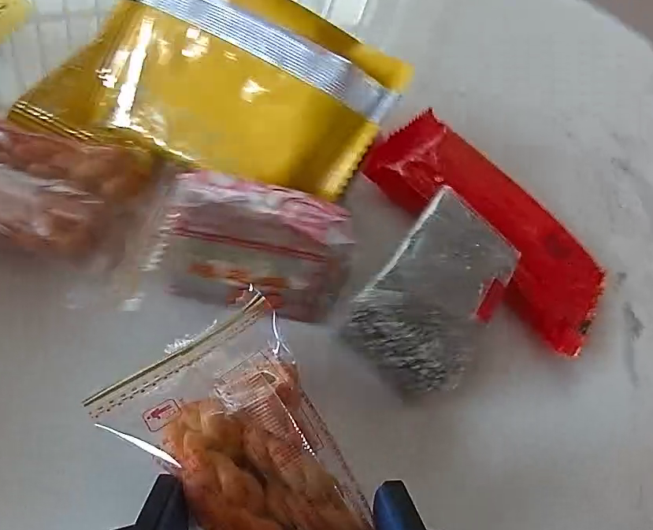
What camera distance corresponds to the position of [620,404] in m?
0.169

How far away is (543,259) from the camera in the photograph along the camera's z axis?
0.175 metres

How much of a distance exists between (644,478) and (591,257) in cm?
9.6

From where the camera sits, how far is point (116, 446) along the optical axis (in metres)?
0.113

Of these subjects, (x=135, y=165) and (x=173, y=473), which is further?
(x=135, y=165)

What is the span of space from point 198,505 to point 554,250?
0.525 ft

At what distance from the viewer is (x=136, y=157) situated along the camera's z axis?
0.139 metres

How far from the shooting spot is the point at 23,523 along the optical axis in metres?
0.095

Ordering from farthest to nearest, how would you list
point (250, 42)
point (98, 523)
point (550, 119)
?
point (550, 119), point (250, 42), point (98, 523)

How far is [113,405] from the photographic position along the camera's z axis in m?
0.117

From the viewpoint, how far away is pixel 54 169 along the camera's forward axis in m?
0.127

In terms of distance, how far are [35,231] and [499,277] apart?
13.7cm

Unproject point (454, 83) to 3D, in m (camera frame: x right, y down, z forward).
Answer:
(0.071, -0.102, 0.249)

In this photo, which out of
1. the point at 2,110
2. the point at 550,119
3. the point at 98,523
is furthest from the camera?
the point at 550,119

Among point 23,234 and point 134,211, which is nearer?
point 23,234

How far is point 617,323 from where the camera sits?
0.192 meters

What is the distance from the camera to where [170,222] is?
0.124m

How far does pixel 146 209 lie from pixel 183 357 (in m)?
0.051

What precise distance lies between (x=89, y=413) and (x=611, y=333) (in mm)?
204

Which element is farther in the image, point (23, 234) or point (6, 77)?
point (6, 77)

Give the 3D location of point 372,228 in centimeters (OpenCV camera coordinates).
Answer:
(1.6, -1.3, 17.4)

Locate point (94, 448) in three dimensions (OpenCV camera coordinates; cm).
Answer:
(-6.1, 4.7, 11.1)

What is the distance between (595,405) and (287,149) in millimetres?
147
